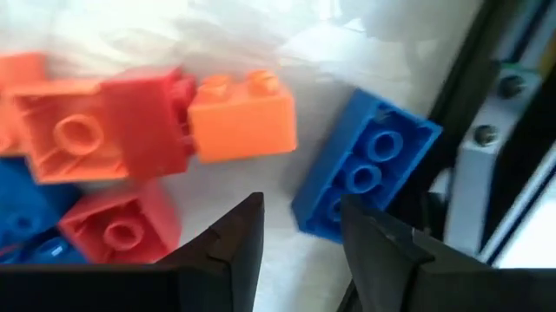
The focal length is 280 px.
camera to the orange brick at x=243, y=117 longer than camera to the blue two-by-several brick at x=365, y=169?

No.

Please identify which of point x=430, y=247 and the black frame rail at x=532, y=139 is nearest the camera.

Point x=430, y=247.

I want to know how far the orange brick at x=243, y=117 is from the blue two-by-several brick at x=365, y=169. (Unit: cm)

5.9 centimeters.

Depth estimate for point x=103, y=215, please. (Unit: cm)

10.9 centimeters.

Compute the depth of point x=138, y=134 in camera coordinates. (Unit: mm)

88 millimeters.

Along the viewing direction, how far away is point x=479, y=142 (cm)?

11.6 centimeters.

